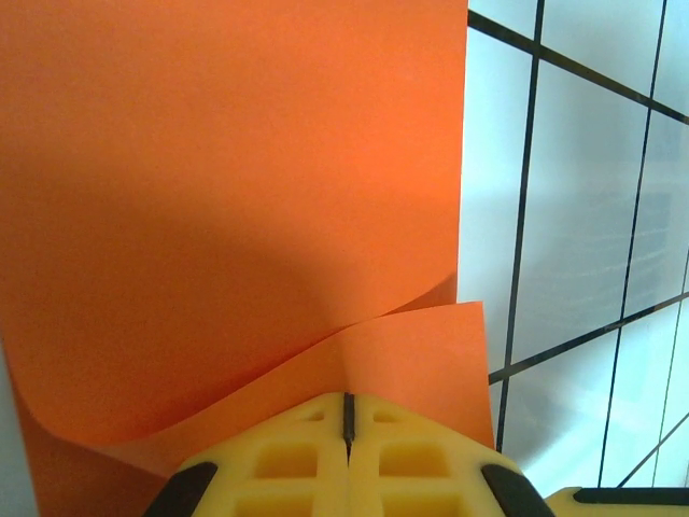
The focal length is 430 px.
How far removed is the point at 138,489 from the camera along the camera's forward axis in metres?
0.07

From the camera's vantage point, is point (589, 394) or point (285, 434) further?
point (589, 394)

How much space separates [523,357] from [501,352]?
1.5 cm

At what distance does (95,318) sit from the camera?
63mm

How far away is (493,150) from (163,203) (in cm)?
9.0

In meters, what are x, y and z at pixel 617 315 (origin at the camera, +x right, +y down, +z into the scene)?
(0.128, 0.025, 0.197)

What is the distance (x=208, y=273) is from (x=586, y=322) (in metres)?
0.16

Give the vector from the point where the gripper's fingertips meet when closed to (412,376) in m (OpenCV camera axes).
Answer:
(0.016, -0.005, 0.013)

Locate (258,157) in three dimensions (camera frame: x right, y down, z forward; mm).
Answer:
(-15, -18, 75)

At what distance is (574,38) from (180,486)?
163 millimetres

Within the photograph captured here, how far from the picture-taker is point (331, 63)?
0.08 m

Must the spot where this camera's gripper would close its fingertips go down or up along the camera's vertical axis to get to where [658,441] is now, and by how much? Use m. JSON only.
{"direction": "down", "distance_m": 0.083}

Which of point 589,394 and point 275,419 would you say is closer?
point 275,419

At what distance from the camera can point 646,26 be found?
0.17 metres

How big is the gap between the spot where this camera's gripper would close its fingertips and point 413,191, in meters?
0.05

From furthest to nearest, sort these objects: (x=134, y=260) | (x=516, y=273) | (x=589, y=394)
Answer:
(x=589, y=394), (x=516, y=273), (x=134, y=260)

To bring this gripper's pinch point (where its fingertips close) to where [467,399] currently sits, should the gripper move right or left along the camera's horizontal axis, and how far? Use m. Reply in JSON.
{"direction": "right", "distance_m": 0.034}

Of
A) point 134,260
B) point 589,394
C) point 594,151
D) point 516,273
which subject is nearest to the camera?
point 134,260

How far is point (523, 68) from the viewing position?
0.399ft

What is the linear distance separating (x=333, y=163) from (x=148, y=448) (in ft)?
0.20

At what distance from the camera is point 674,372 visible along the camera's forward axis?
27.6 centimetres

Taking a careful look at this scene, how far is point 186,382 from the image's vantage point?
7.3 cm

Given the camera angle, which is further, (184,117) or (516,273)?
(516,273)

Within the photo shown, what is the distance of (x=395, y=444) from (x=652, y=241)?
0.687ft

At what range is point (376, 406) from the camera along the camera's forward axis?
84mm

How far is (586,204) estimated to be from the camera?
15.9 cm

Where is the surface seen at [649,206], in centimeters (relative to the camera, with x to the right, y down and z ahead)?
(14.8, -2.6, 20.3)
